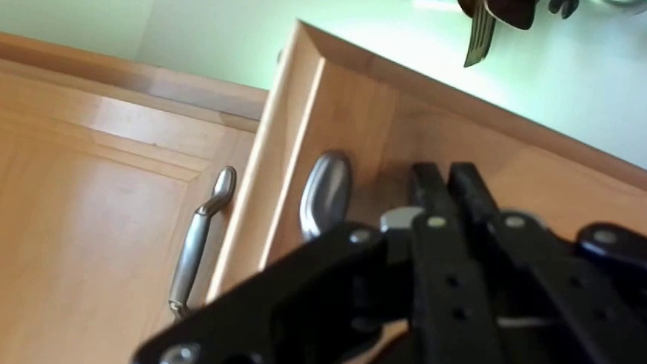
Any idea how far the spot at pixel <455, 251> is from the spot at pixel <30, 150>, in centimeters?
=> About 40.7cm
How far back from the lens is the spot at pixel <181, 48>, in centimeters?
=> About 78.8cm
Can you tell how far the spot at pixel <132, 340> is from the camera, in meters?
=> About 0.389m
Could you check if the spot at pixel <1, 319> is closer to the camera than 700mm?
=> Yes
